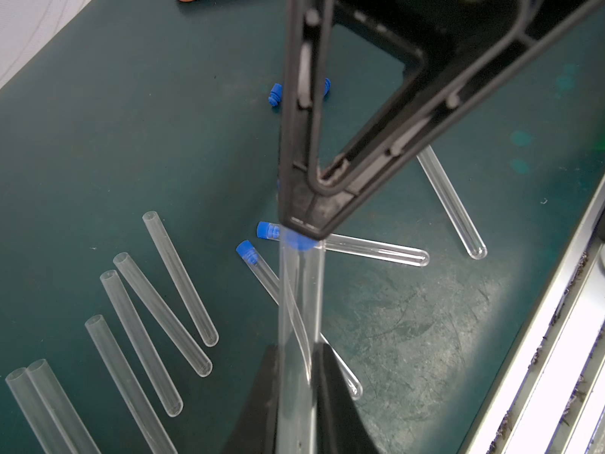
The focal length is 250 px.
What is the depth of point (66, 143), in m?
0.33
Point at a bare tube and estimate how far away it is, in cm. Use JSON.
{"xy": [456, 210], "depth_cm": 23.7}
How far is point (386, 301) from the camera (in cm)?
22.5
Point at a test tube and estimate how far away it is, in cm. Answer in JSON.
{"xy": [178, 273], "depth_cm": 25.7}
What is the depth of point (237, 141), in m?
0.29
